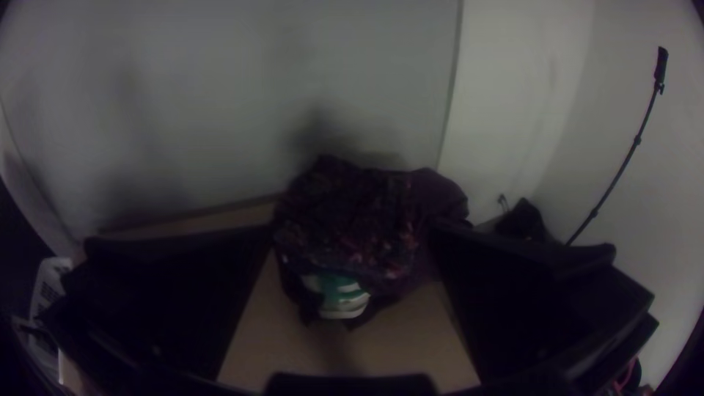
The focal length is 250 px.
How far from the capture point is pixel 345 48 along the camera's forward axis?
0.599 m

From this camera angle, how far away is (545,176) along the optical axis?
4.391 feet

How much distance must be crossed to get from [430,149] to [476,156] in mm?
269

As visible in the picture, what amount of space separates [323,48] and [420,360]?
28.88 inches

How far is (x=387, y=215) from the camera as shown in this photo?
1.104 feet

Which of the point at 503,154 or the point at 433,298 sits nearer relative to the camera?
the point at 433,298

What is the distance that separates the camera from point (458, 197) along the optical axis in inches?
16.43

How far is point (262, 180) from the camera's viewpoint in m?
0.793

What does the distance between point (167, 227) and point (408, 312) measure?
2.352 ft

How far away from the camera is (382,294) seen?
0.375 meters

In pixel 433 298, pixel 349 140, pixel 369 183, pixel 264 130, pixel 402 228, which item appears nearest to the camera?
pixel 402 228

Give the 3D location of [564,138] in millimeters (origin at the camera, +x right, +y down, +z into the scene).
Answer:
(1303, -180, 1138)

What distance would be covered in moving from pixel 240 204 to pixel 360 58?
0.612 meters

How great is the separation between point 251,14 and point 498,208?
1.610m

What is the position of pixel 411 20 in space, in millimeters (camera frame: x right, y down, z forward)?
(158, -402, 587)

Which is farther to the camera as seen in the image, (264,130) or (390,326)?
(264,130)

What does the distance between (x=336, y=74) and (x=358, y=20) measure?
0.160 m

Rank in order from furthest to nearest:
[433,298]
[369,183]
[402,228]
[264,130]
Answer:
1. [264,130]
2. [433,298]
3. [369,183]
4. [402,228]

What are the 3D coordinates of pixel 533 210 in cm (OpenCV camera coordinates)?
(127.4, 29.6, 142.7)

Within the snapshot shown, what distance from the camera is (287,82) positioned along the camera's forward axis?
0.616 meters

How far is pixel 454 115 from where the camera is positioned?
2.742 ft

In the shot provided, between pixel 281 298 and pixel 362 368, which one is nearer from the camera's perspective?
pixel 362 368

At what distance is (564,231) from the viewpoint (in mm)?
1264
